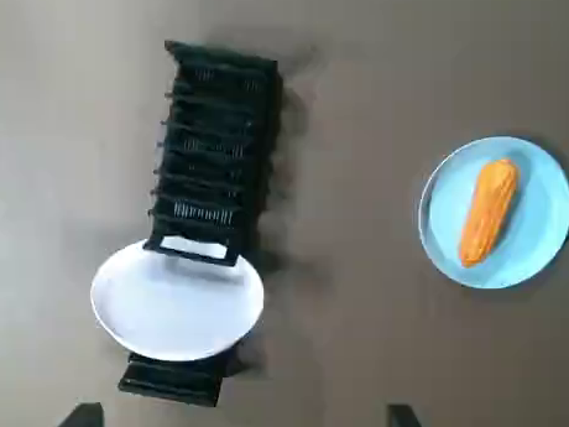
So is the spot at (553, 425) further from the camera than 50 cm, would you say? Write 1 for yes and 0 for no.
1
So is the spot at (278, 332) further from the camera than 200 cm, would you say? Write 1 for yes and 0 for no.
0
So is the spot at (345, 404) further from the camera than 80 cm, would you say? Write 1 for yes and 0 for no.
0
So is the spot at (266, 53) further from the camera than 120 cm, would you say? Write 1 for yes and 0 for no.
0
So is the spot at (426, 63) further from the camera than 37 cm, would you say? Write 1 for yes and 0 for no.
1
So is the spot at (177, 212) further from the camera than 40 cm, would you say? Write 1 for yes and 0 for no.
1
